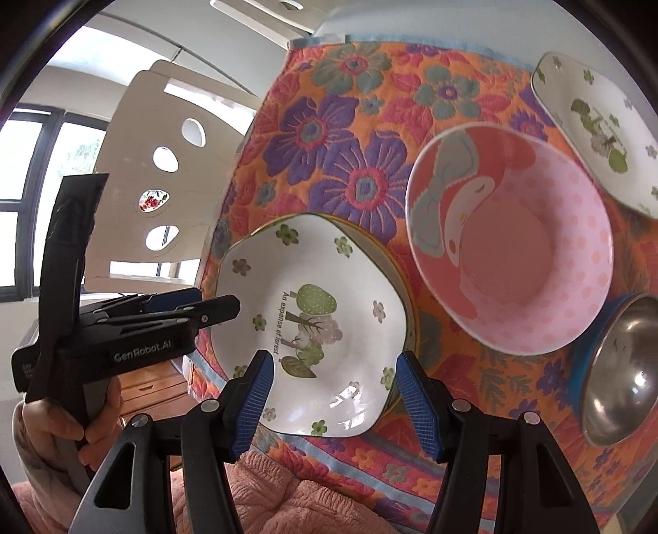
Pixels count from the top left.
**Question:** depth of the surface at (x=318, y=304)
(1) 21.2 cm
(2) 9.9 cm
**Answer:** (1) 21.2 cm

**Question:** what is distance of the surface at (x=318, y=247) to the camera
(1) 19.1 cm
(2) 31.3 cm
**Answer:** (1) 19.1 cm

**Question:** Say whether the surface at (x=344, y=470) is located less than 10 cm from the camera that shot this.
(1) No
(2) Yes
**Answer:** (1) No

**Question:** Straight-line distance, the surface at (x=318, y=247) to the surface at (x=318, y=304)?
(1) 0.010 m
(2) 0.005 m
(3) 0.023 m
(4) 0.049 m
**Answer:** (4) 0.049 m

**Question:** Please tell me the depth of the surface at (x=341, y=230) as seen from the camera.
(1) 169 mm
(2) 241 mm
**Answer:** (1) 169 mm

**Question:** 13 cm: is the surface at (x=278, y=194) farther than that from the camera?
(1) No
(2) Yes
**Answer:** (2) Yes

